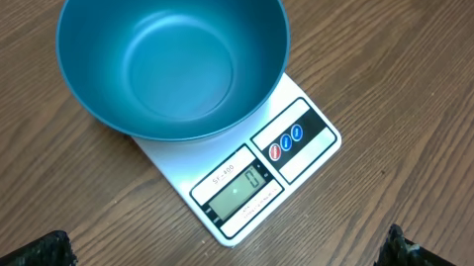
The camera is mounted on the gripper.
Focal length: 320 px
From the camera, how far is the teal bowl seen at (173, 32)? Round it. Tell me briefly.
That's 31 cm.
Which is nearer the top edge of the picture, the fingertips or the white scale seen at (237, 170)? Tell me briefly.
The white scale seen at (237, 170) is closer to the top edge than the fingertips.
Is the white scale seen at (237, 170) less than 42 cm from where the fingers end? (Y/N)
Y
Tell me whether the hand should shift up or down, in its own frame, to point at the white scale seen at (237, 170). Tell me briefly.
The gripper should go down.
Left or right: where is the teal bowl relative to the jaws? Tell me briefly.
My answer: left.
